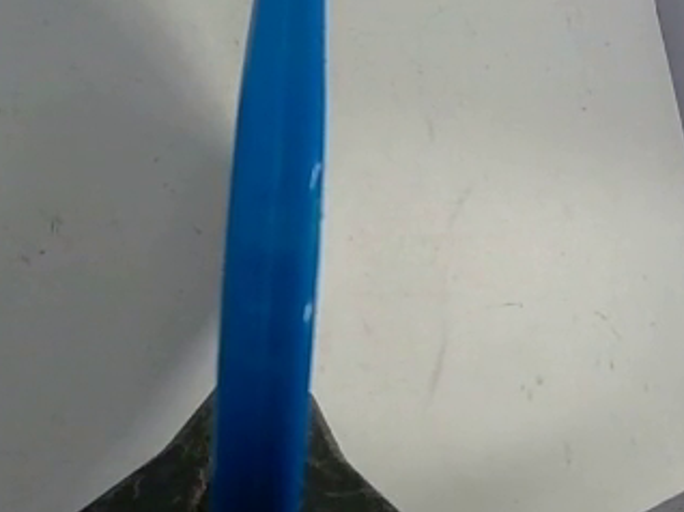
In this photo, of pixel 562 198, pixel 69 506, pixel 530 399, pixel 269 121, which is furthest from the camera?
pixel 562 198

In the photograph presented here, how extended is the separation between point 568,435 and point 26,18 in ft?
1.317

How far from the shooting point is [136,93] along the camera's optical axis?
0.352 metres

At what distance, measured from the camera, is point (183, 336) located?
342mm

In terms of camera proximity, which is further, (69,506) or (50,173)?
(50,173)

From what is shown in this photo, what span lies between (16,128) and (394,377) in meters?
0.221

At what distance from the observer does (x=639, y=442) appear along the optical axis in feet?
2.002

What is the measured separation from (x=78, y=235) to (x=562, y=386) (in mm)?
347

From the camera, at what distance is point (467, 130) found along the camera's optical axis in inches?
20.95

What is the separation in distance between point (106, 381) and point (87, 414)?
1.5cm

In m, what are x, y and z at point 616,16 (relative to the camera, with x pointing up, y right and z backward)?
(0.202, 0.231, -0.740)

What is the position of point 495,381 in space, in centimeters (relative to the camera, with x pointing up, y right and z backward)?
(-7.4, 8.9, -49.6)

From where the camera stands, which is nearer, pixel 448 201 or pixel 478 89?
pixel 448 201

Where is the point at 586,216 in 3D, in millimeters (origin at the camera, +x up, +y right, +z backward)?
(28, 175, -623)

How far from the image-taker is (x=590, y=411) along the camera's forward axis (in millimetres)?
569

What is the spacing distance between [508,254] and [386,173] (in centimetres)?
11.6

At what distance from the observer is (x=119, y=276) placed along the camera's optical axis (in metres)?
0.326

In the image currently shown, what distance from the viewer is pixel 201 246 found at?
35.8cm

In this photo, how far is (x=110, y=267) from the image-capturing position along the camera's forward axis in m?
0.324

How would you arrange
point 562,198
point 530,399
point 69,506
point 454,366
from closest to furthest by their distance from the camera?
1. point 69,506
2. point 454,366
3. point 530,399
4. point 562,198

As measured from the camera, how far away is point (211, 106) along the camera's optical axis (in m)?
0.381

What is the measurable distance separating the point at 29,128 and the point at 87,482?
0.436ft

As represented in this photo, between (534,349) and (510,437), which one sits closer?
(510,437)
